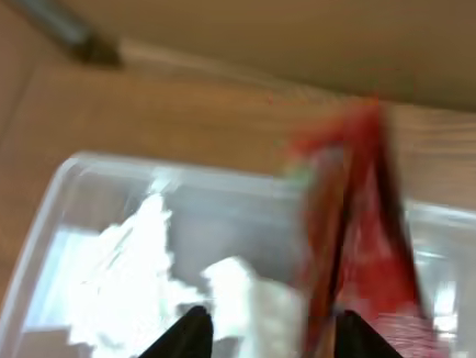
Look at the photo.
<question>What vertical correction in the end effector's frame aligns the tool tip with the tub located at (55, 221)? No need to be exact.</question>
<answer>0.07 m down.</answer>
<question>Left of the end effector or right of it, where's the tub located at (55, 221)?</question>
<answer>Left.</answer>
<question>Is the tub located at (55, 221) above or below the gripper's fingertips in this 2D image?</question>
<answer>Above.</answer>
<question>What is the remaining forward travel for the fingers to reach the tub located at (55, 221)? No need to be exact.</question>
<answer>Approximately 0.17 m.</answer>
